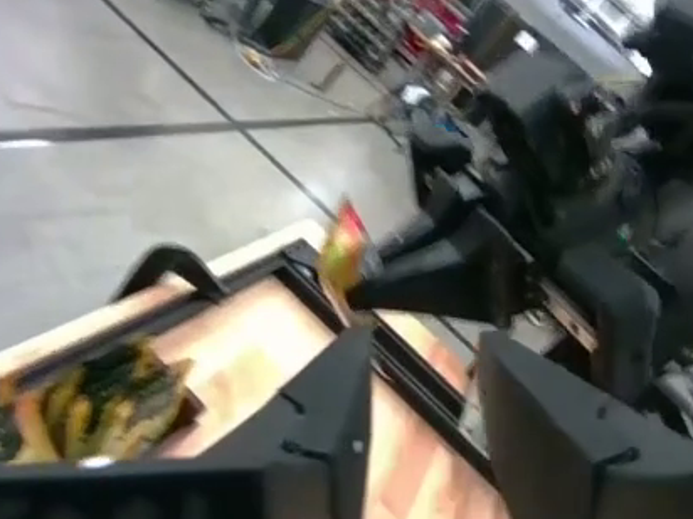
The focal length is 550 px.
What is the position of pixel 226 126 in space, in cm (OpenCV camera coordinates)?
(-61.9, -69.0, 287.0)

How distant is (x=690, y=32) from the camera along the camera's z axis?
214mm

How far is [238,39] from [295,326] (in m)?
3.894

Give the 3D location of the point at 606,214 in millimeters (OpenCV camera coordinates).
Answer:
(123, -21, 250)

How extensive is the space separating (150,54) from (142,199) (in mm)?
1335

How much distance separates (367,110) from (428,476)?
443.7 centimetres

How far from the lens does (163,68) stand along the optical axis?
9.668 feet

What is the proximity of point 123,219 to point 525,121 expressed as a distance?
1833mm

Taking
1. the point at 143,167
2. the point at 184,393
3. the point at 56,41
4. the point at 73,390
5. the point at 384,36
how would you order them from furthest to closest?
the point at 384,36 → the point at 56,41 → the point at 143,167 → the point at 184,393 → the point at 73,390

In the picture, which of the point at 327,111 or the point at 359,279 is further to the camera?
the point at 327,111

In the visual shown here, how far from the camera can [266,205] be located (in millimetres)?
2530

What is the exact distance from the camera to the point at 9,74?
207.1cm

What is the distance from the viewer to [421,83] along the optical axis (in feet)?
16.088

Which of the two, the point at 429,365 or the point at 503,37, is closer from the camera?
the point at 429,365

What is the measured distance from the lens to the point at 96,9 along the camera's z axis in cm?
297.4

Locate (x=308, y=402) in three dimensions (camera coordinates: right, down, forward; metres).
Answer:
(-0.005, 0.019, 0.073)

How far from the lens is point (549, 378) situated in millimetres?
80

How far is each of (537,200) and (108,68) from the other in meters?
2.741

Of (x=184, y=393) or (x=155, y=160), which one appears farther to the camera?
(x=155, y=160)

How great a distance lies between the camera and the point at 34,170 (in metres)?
1.779

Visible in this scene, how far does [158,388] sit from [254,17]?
4.310m

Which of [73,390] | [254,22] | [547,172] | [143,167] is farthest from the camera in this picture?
[254,22]

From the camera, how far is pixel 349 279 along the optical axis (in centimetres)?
24.2
